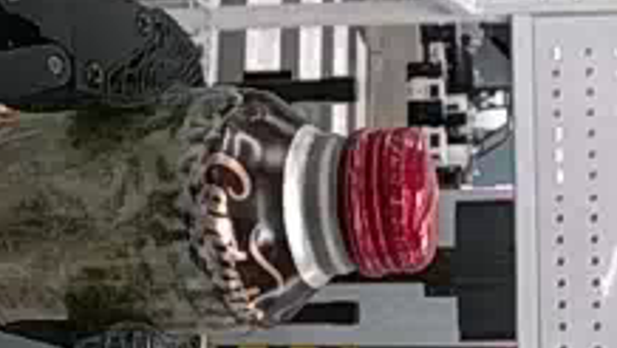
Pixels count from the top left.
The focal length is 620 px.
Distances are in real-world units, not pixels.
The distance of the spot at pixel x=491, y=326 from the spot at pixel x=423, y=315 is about 0.678 m.
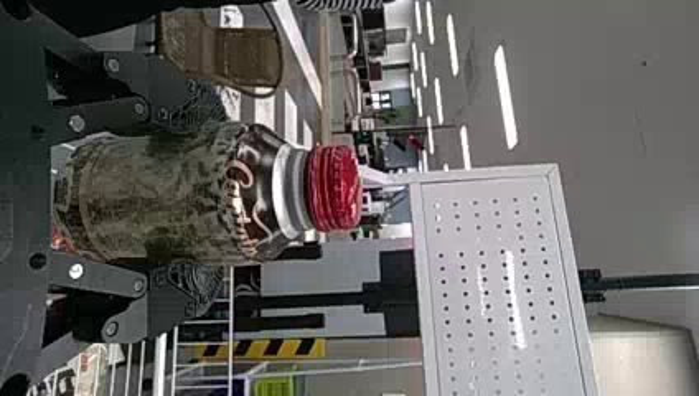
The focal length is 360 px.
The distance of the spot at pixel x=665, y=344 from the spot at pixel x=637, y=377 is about 0.224 m.
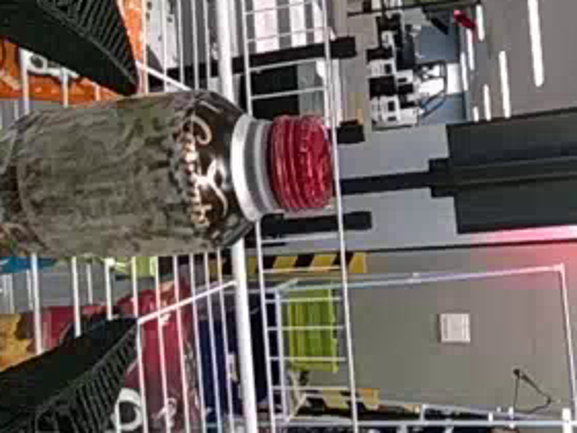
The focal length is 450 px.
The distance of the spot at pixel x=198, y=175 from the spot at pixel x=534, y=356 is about 2.051 m.
